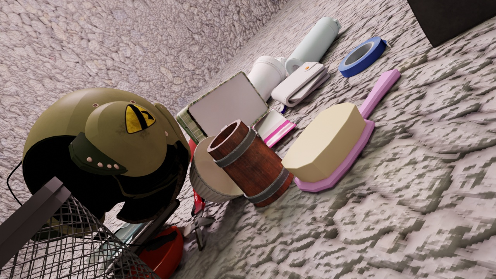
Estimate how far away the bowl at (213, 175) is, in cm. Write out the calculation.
Edge pixels: (200, 141), (230, 200)
Physical size parallel to the image plane ~ 11.2 cm
Apparent size = sqrt((230 - 200)**2 + (200 - 141)**2) = 66 px
Focal length ~ 360 px
Depth = focal length * physical size / apparent size = 360 * 11.2 / 66 = 61.1 cm
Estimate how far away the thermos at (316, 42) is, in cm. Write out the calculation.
Edge pixels: (334, 18), (289, 74)
Physical size parallel to the image plane ~ 18.2 cm
Apparent size = sqrt((334 - 289)**2 + (74 - 18)**2) = 72 px
Depth = focal length * physical size / apparent size = 360 * 18.2 / 72 = 91.0 cm
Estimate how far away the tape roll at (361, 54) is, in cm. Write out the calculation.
Edge pixels: (341, 73), (385, 40)
Physical size parallel to the image plane ~ 10.3 cm
Apparent size = sqrt((385 - 341)**2 + (73 - 40)**2) = 55 px
Depth = focal length * physical size / apparent size = 360 * 10.3 / 55 = 67.4 cm
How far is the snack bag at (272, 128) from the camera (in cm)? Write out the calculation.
Edge pixels: (264, 142), (289, 120)
Physical size parallel to the image plane ~ 6.9 cm
Apparent size = sqrt((289 - 264)**2 + (142 - 120)**2) = 33 px
Depth = focal length * physical size / apparent size = 360 * 6.9 / 33 = 75.3 cm
